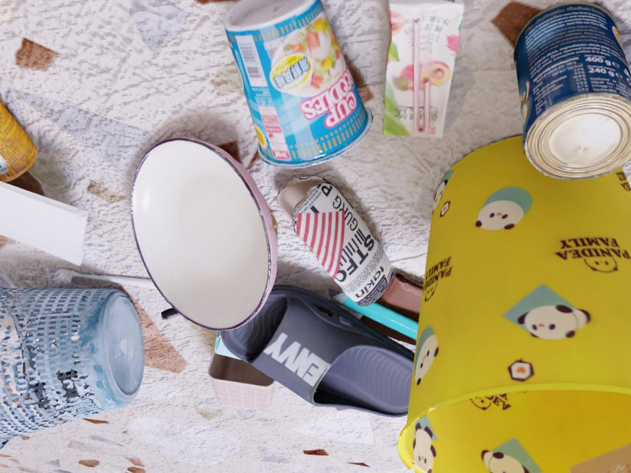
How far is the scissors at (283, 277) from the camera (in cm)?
71.0
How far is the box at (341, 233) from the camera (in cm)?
62.9
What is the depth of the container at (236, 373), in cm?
84.5
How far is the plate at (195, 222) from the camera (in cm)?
59.1
